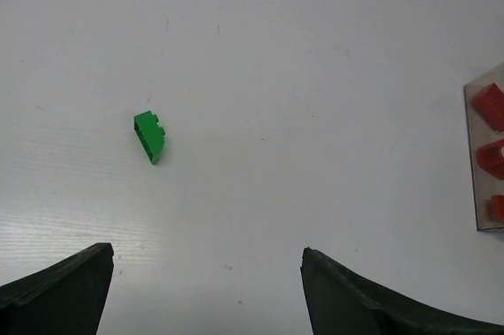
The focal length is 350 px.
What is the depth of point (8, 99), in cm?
36.6
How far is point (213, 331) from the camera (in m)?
0.376
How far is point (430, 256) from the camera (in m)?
0.453
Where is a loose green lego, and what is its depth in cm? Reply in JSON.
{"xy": [149, 136], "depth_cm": 36.2}
